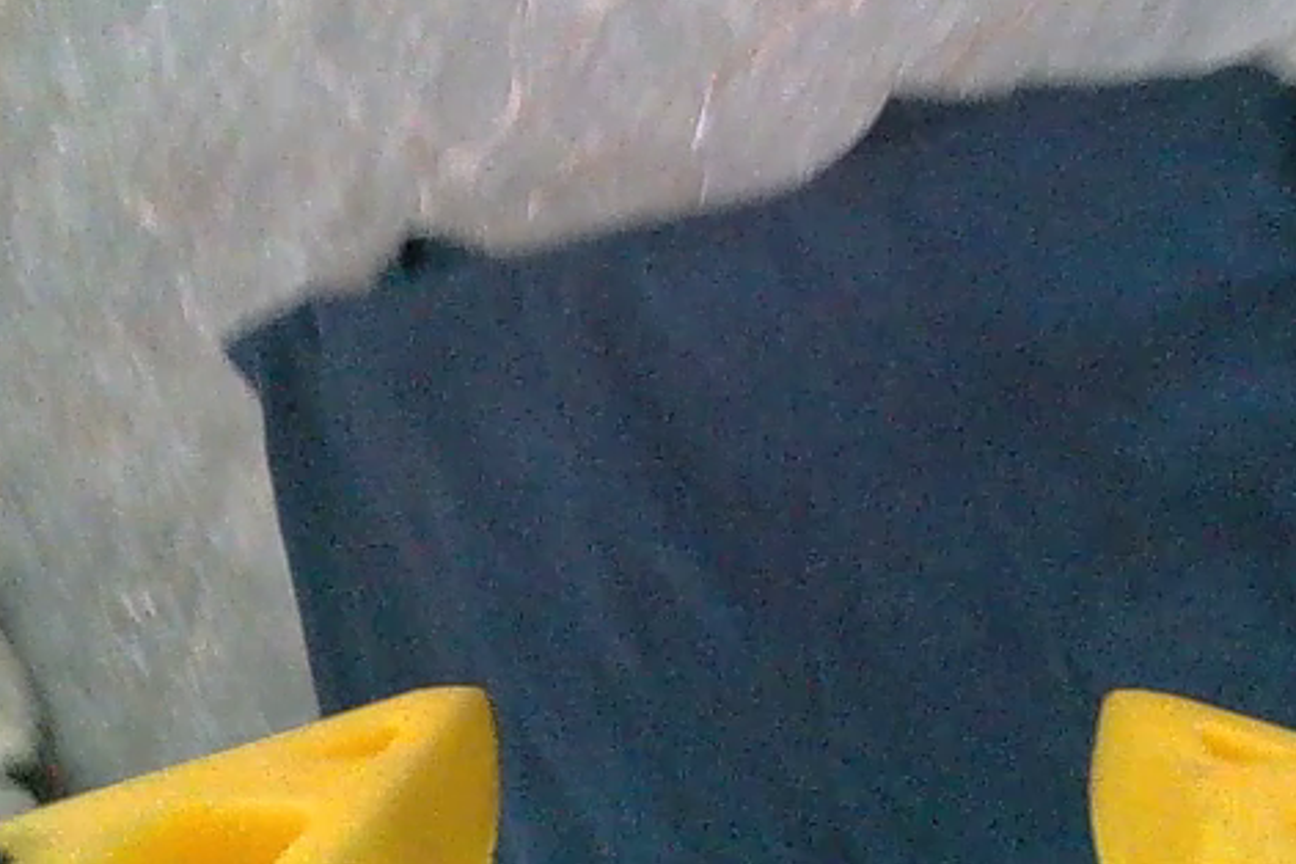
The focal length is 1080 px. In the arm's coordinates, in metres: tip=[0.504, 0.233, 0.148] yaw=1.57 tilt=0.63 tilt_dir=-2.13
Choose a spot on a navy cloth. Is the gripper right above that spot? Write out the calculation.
Navy cloth: at (840, 513)
Going straight down, the gripper lands at: (1113, 482)
Error right in the picture ≈ -0.049 m
Error up in the picture ≈ -0.012 m
Picture right, in the arm's axes = (cos(yaw), sin(yaw)) = (cos(1.57), sin(1.57)) = (0.001, 1.000)
Picture up, in the arm's axes = (-sin(yaw), cos(yaw)) = (-1.000, 0.001)
Move = error right * picture right + error up * picture up = -0.049 * (0.001, 1.000) + (-0.012) * (-1.000, 0.001) = (0.012, -0.049) m
New position = tip + move = (0.504, 0.233) + (0.012, -0.049) = (0.516, 0.184) m
Length of the move = sqrt(0.012^2 + (-0.049)^2) = 0.050 m
Lined up (within 0.02 m)? 0.050 >= 0.02, so no
